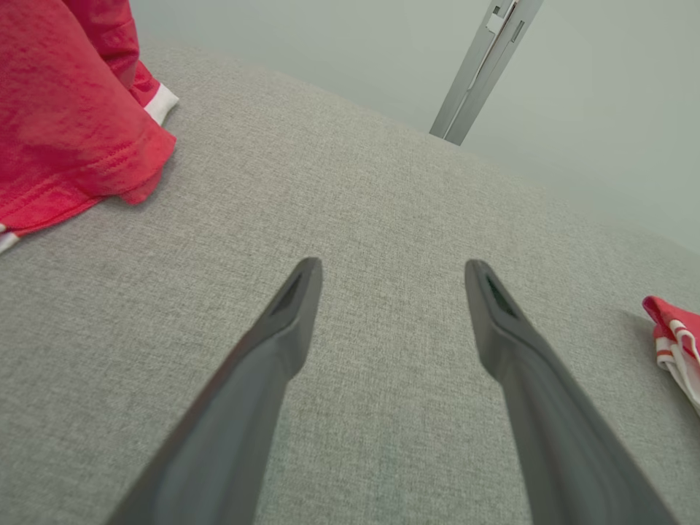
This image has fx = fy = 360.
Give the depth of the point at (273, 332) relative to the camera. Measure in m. It's 0.08 meters away.
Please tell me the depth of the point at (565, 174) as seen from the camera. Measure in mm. 720 millimeters from the camera.
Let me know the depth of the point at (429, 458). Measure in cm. 16 centimeters or so.
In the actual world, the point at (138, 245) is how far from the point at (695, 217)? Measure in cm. It comes to 104 centimeters.
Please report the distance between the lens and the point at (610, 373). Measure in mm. Somewhere near 216 millimeters.
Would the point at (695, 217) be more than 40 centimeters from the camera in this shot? Yes
